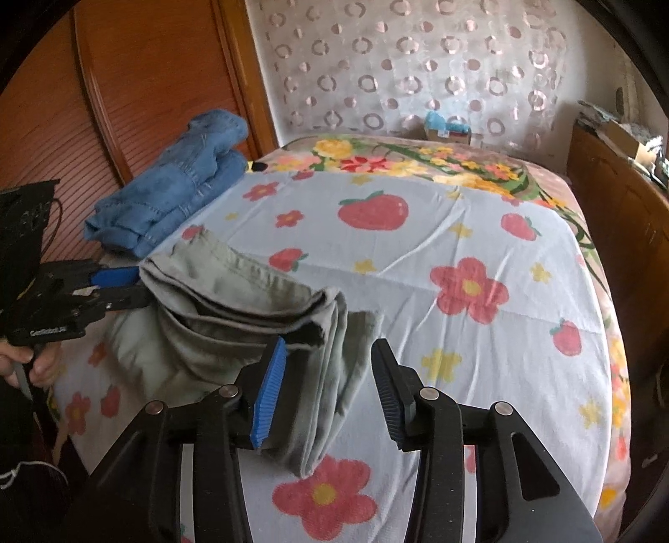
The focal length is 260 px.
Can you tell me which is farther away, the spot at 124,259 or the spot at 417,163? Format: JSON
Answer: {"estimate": "spot at 417,163"}
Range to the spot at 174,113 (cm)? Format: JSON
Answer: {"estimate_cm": 73.2}
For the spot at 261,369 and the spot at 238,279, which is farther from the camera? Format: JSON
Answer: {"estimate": "spot at 238,279"}
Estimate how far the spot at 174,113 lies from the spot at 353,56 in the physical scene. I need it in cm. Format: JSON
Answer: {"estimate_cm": 138.4}
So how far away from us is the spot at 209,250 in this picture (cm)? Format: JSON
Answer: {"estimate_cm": 24.8}
